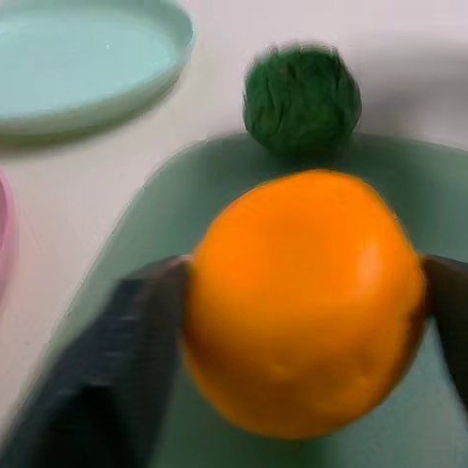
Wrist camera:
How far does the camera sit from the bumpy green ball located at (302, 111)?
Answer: 17.9 centimetres
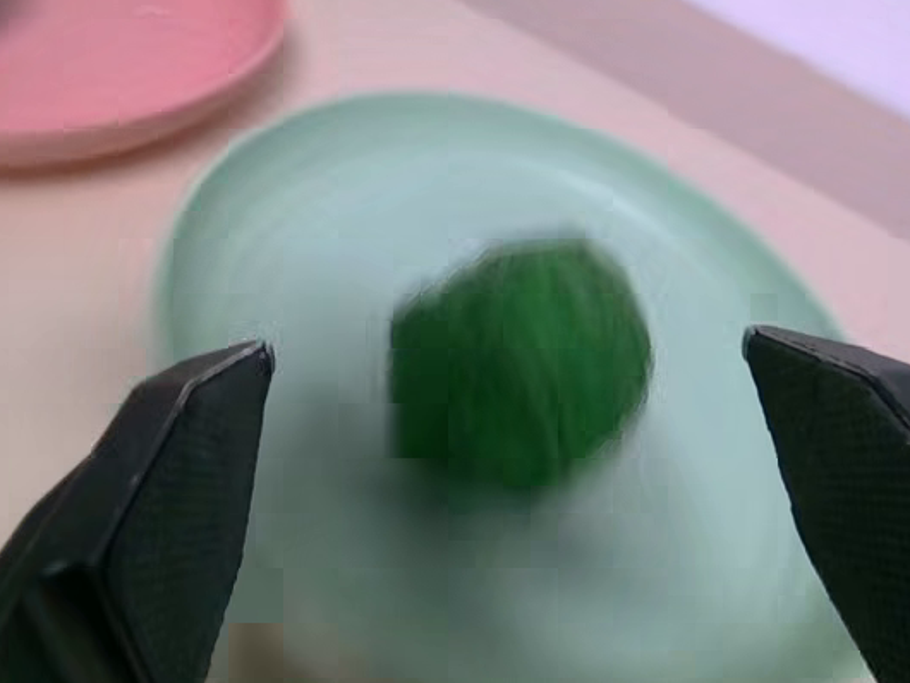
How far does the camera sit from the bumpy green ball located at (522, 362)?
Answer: 12.2 centimetres
